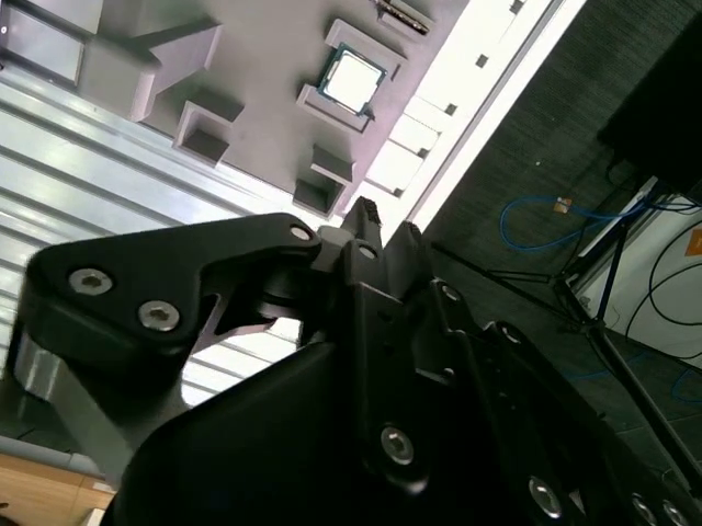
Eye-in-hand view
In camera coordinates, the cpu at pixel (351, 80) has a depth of 30.5 cm.
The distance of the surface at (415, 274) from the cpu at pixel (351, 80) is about 22.0 cm.
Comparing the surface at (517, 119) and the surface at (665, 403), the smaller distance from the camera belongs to the surface at (517, 119).
